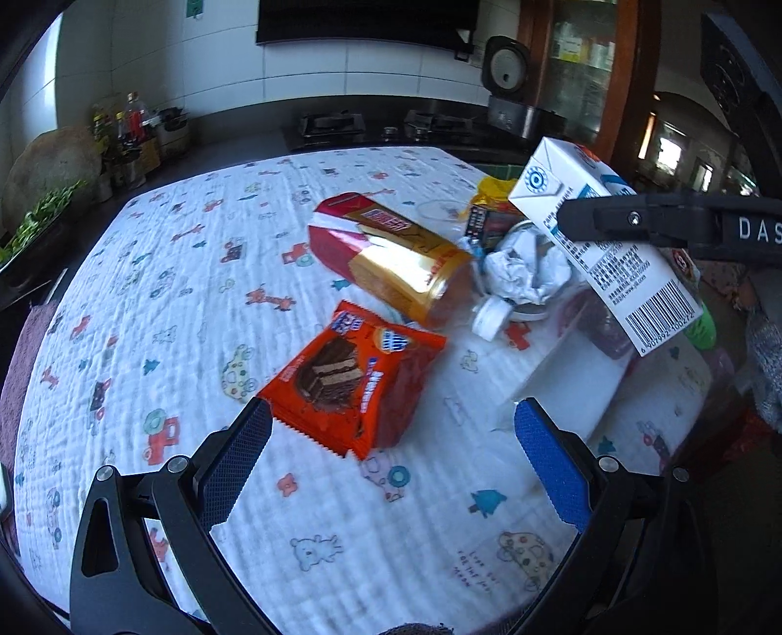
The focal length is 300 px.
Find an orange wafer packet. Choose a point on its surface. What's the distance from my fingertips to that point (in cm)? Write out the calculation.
Where the fingertips would meet: at (393, 393), depth ≈ 13.1 cm
Orange wafer packet: at (351, 391), depth ≈ 17.2 cm
Ahead = object depth - fingertip depth = 17.2 - 13.1 = 4.1 cm
Right of the fingertips ≈ -2.4 cm
Down from the fingertips ≈ 1.0 cm
Straight-line distance = sqrt(ahead^2 + right^2 + down^2) = sqrt(4.1^2 + (-2.4)^2 + 1.0^2) = 4.9 cm
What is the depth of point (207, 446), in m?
0.07
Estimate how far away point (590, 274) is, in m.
0.11
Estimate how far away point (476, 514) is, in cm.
13.8
